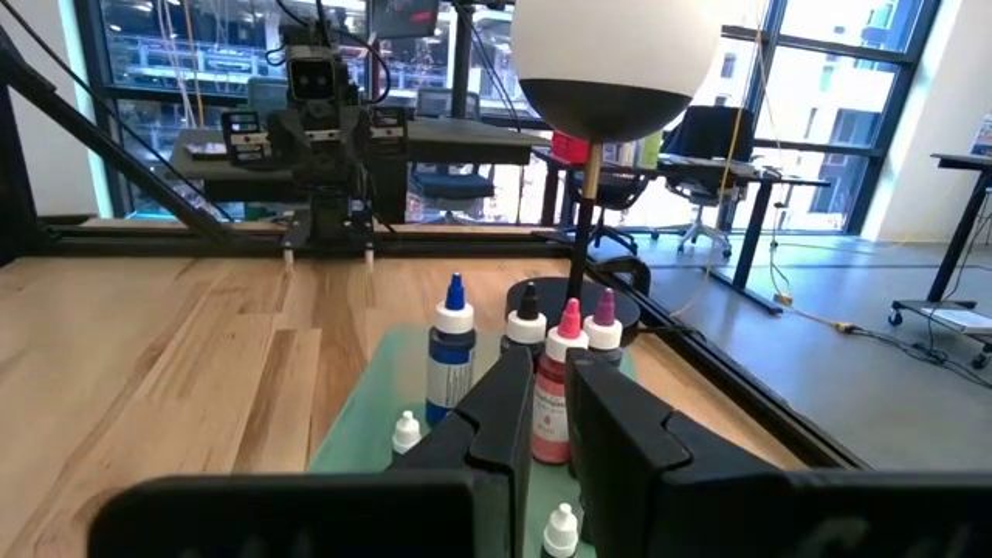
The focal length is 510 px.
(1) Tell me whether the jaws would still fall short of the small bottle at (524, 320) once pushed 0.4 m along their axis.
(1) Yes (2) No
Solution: 2
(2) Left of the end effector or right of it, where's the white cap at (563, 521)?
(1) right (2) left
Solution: 1
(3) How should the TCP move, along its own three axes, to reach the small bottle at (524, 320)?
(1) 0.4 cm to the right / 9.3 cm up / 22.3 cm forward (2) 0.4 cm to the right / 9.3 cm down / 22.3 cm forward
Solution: 2
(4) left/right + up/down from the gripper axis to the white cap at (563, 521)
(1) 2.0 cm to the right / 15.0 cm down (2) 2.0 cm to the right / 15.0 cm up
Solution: 1
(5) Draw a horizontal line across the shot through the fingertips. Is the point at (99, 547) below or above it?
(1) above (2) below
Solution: 2
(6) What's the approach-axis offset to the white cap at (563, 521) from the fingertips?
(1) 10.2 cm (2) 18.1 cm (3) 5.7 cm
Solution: 1
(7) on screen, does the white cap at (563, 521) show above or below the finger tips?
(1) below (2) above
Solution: 1
